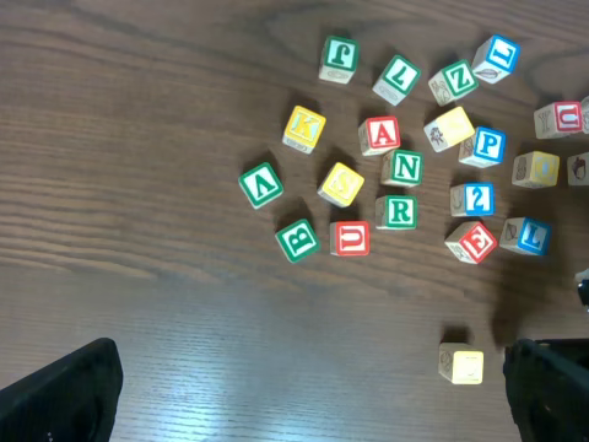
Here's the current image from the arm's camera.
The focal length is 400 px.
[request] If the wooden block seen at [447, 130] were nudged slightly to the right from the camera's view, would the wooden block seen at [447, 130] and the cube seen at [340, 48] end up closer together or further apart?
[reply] further apart
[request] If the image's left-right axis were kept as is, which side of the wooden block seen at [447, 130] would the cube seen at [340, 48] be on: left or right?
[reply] left
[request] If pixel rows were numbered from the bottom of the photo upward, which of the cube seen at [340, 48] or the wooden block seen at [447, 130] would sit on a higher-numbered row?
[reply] the cube
